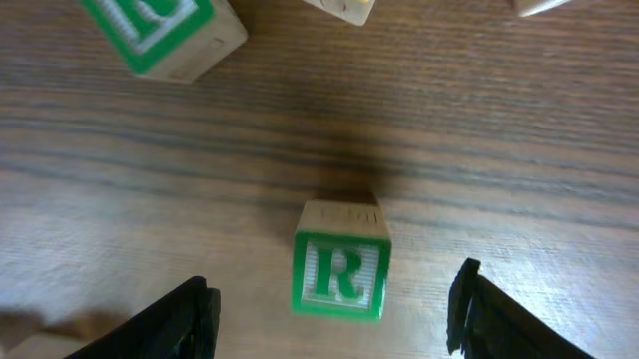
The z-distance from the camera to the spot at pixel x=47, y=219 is 14.1 cm.
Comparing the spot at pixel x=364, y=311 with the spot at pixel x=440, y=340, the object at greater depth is the spot at pixel x=440, y=340.
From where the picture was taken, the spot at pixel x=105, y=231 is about 14.0 cm away.
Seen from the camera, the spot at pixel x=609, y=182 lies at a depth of 12.0 cm.
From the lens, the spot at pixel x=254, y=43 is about 11.8 cm away.
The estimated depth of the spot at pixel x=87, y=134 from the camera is 13.2 cm.
